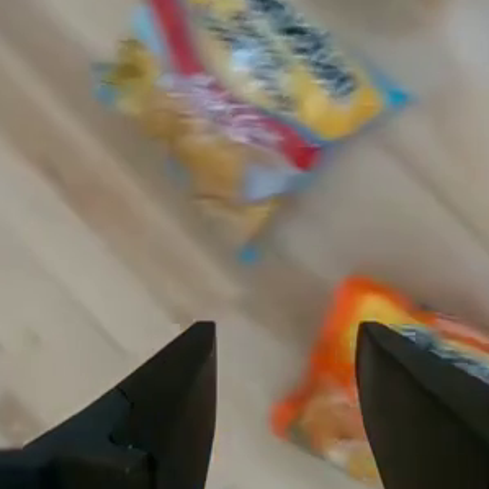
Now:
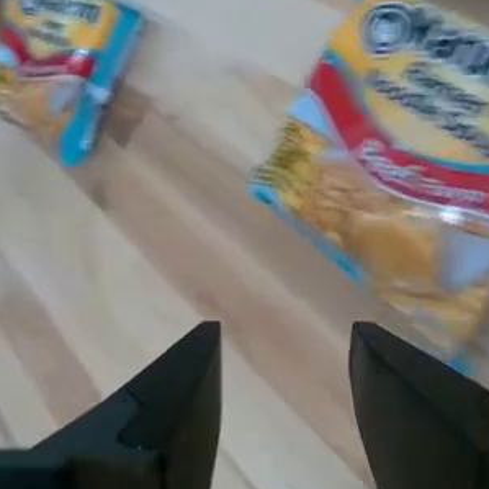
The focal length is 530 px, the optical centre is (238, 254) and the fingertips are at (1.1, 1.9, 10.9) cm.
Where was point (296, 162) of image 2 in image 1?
[135, 77]
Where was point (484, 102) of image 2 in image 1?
[285, 60]
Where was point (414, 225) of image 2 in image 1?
[225, 153]
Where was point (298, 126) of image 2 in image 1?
[138, 41]
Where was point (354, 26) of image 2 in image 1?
out of view
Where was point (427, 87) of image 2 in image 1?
[245, 36]
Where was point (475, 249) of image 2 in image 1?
[265, 177]
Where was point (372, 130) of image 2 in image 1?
[200, 63]
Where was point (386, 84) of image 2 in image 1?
[214, 22]
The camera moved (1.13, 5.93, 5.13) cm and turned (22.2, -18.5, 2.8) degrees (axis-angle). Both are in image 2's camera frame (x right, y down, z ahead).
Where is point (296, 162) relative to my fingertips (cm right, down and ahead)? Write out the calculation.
In image 1: (135, 77)
Lens distortion: small
Without the rotation = (135, 77) rotated by (-22.2, 18.5, -2.8) degrees = (308, 292)
Parallax in y = 292 - 162 = 130 px
Pixels from centre = 292 - 254 = 38 px
Depth = (focal length * move down - pixels from centre * move ahead) / parallax = (530 * 5.93 - 38 * 5.13) / 130 = (3142.9 - 194.94) / 130 = 2947.96 / 130 = 22.7 cm
Right of the camera = (x - centre x) * depth / focal length = (296 - 238) * 22.7 / 530 = 2.5 cm
Down from the camera = (y - centre y) * depth / focal length = (162 - 254) * 22.7 / 530 = -3.9 cm
Offset = (right, down, depth) - fingertips = (2.5, -3.9, 22.7) - (1.1, 1.9, 10.9) = (1.4, -5.8, 11.8) cm
Between the fingers? no
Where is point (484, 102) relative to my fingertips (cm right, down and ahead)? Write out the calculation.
In image 1: (285, 60)
Lens distortion: small
Without the rotation = (285, 60) rotated by (-22.2, 18.5, -2.8) degrees = (457, 262)
Parallax in y = 262 - 102 = 160 px
Pixels from centre = 262 - 254 = 8 px
Depth = (focal length * move down - pixels from centre * move ahead) / parallax = (530 * 5.93 - 8 * 5.13) / 160 = (3142.9 - 41.04) / 160 = 3101.86 / 160 = 19.4 cm
Right of the camera = (x - centre x) * depth / focal length = (484 - 238) * 19.4 / 530 = 9.0 cm
Down from the camera = (y - centre y) * depth / focal length = (102 - 254) * 19.4 / 530 = -5.6 cm
Offset = (right, down, depth) - fingertips = (9.0, -5.6, 19.4) - (1.1, 1.9, 10.9) = (7.9, -7.5, 8.5) cm
Between the fingers? no
